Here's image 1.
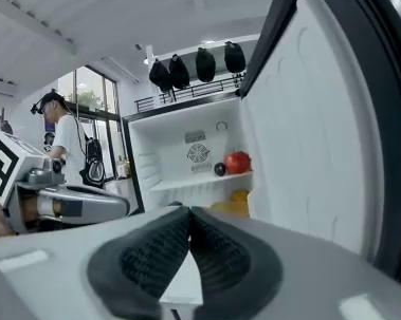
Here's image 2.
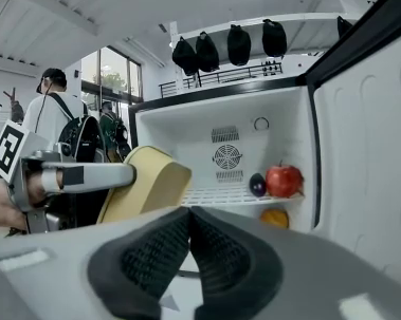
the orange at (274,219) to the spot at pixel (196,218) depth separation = 369 mm
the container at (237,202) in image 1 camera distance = 616 mm
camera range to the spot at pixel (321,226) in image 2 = 240 mm
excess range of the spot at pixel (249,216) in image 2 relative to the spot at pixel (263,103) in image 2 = 190 mm
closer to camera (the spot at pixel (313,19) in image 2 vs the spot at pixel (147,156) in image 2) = the spot at pixel (147,156) in image 2
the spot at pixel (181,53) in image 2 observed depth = 822 mm
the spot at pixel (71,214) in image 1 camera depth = 144 mm
